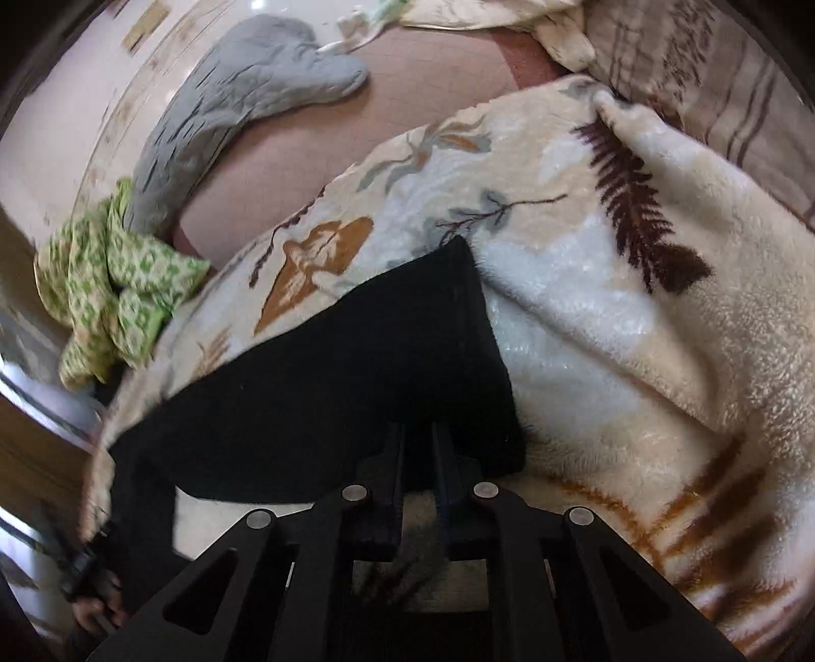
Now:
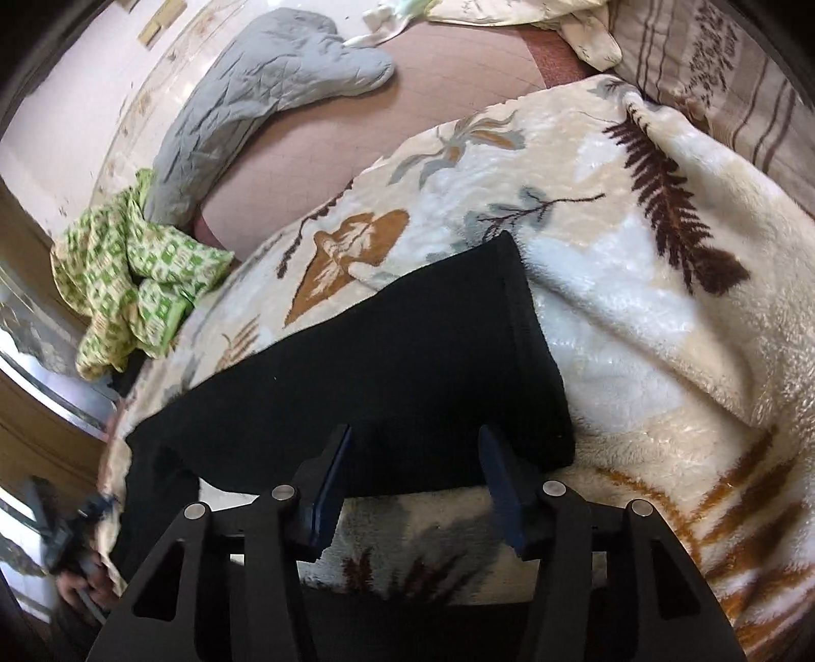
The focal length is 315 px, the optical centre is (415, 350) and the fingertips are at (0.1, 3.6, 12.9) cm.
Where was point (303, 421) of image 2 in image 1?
[267, 426]
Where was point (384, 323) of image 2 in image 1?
[342, 331]
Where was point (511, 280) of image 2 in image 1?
[462, 286]
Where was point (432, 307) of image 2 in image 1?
[386, 312]
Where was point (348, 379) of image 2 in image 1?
[307, 384]
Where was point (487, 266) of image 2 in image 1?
[439, 272]
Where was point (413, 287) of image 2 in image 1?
[370, 294]
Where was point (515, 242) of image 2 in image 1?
[469, 247]
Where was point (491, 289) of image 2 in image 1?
[443, 293]
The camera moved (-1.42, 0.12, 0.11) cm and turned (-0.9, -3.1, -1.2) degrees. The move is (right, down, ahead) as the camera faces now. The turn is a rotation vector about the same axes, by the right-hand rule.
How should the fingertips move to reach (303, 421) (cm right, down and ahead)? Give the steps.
Same point in image 1: (267, 426)
Lens distortion: too large to triangulate
Estimated depth ≈ 16.3 cm
Right of the camera ≈ -6.1 cm
Down from the camera ≈ 3.9 cm
From the fingertips = (right, down, depth) - fingertips = (-6.1, 3.9, 16.3) - (0.1, 3.6, 12.9) = (-6.2, 0.3, 3.4) cm
Is that point where the fingertips would close? no
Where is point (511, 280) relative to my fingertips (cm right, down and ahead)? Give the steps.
Same point in image 1: (462, 286)
Lens distortion: too large to triangulate
Estimated depth ≈ 13.6 cm
Right of the camera ≈ 4.4 cm
Down from the camera ≈ -3.2 cm
From the fingertips = (right, down, depth) - fingertips = (4.4, -3.2, 13.6) - (0.1, 3.6, 12.9) = (4.3, -6.8, 0.7) cm
Is that point where the fingertips would close? no
